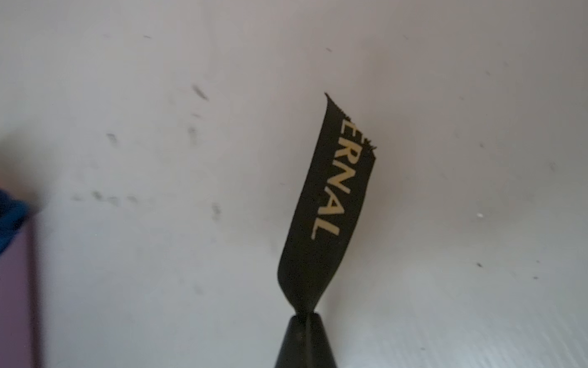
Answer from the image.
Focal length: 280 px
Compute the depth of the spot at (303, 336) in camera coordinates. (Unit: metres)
0.082 m

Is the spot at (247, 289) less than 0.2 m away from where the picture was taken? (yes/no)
Yes

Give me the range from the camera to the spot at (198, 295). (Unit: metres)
0.168 m

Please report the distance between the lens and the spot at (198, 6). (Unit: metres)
0.173 m

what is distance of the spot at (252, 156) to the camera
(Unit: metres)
0.158 m

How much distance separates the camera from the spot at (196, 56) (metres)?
0.172 m

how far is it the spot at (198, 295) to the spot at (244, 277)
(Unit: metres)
0.032 m

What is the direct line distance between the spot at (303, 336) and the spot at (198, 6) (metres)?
0.182 m

